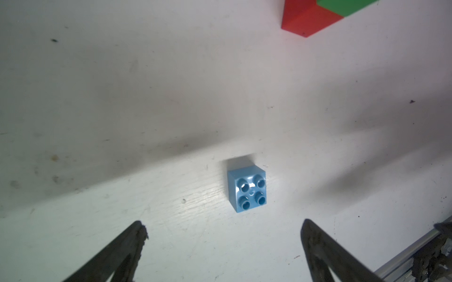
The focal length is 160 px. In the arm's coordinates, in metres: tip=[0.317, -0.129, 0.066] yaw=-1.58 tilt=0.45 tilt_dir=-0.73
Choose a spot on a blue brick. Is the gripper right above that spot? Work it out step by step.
Blue brick: pixel (247, 188)
Going straight down, the gripper lands at: (205, 186)
Offset right in the image ≈ 0.034 m
Offset up in the image ≈ 0.003 m
Image right, in the arm's axes = (cos(yaw), sin(yaw)) = (cos(-1.58), sin(-1.58)) = (-0.009, -1.000)
Image up, in the arm's axes = (-sin(yaw), cos(yaw)) = (1.000, -0.009)
Move = offset right × image right + offset up × image up = 0.034 × (-0.009, -1.000) + 0.003 × (1.000, -0.009) = (0.003, -0.034) m
Goal = tip + move = (0.317, -0.129) + (0.003, -0.034) = (0.320, -0.163) m
Distance to move = √(0.003² + (-0.034)²) = 0.034 m
Lined up (within 0.02 m)? 0.034 ≥ 0.02, so no
